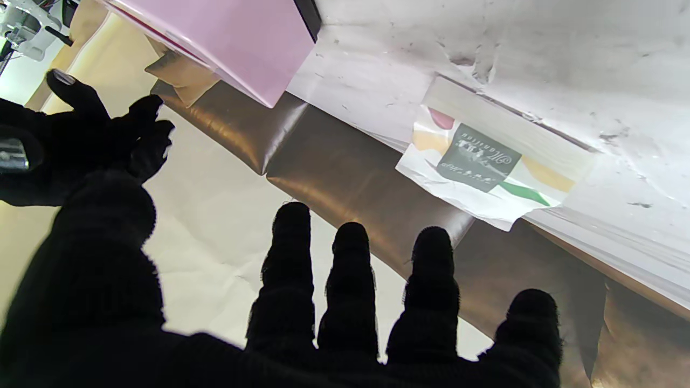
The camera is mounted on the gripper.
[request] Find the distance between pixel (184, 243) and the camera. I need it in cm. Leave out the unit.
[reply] 61.7
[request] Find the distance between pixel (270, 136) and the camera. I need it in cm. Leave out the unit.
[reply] 62.0
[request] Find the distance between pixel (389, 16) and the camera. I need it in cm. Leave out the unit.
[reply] 17.0
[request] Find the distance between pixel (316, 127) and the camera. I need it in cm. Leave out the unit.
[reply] 60.0
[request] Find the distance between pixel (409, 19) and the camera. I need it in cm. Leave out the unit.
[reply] 16.2
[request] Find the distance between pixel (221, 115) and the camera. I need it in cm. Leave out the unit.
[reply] 66.1
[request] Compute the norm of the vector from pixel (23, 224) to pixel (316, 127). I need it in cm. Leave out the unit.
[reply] 78.9
